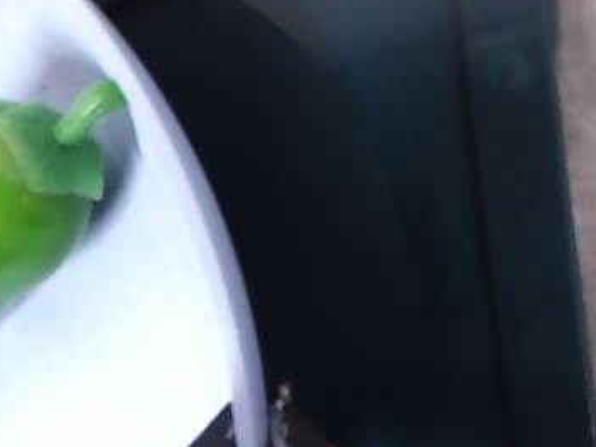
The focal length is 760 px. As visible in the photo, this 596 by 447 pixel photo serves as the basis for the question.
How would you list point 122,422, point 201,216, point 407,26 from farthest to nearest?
point 122,422, point 407,26, point 201,216

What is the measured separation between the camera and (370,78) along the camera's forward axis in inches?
5.19

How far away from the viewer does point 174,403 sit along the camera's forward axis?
14.2cm

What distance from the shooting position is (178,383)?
141mm

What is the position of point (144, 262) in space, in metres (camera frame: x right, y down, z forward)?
(-0.029, 0.007, 0.143)

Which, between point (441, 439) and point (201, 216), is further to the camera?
point (441, 439)

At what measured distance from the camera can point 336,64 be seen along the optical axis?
0.134m

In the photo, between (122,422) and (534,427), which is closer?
(534,427)

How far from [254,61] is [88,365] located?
0.070m

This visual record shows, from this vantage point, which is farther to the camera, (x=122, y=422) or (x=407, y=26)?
(x=122, y=422)

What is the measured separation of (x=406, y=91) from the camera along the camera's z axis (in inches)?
5.08

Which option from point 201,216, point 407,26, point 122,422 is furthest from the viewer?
point 122,422

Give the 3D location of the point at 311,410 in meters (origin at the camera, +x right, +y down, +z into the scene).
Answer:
(0.003, 0.035, 0.142)

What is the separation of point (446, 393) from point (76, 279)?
0.252 ft

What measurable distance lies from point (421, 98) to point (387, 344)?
0.139 feet

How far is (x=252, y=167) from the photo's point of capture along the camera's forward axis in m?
0.144

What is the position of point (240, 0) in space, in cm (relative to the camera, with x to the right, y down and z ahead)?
(-1.1, -4.1, 14.2)

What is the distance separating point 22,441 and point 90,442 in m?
0.021

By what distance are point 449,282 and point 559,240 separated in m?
0.019

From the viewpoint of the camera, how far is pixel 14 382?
0.542ft

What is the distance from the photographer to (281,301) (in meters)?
0.143

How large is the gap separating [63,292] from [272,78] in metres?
0.062

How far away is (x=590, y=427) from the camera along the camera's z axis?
0.117m
